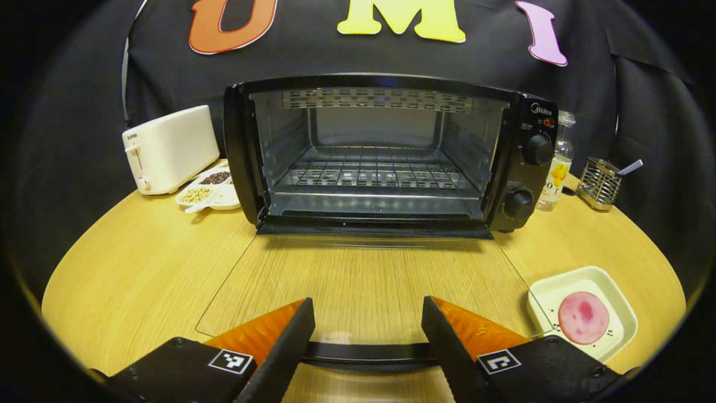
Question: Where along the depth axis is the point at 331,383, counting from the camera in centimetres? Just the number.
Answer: 12.1

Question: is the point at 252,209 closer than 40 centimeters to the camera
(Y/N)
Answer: Y.

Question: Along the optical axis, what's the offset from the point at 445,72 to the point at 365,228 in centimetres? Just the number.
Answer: -23.7

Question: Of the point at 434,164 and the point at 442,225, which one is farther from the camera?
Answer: point at 434,164

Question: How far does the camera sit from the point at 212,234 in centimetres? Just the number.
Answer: 27.4

